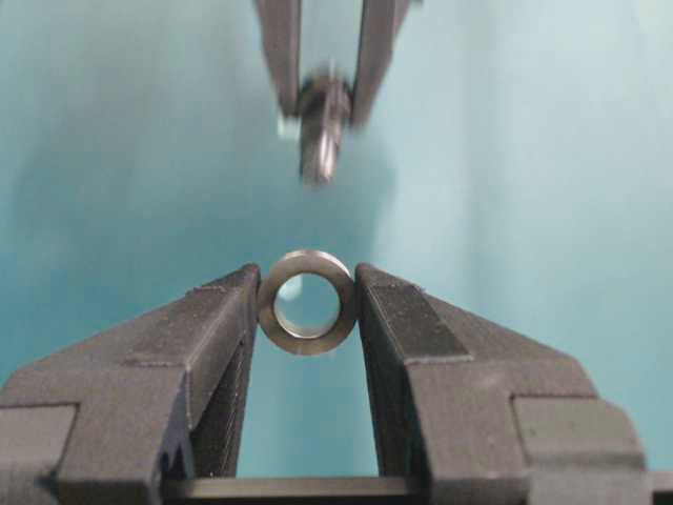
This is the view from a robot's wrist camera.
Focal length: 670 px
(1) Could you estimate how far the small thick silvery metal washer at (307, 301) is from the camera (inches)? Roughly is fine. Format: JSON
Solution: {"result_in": 9}
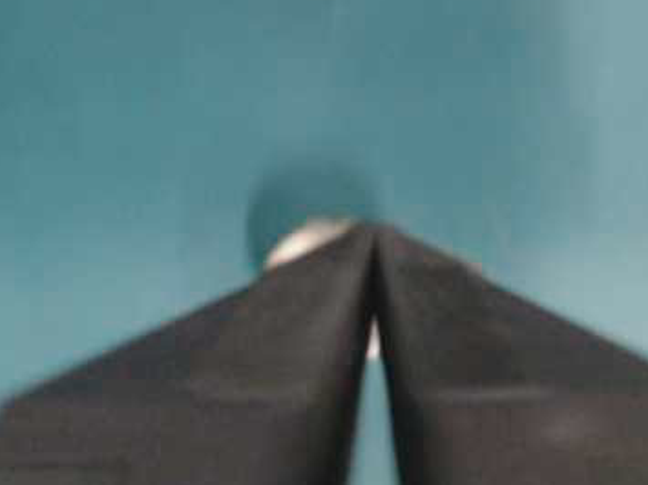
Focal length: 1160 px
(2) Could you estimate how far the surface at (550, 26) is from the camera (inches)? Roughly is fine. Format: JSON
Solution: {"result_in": 7}
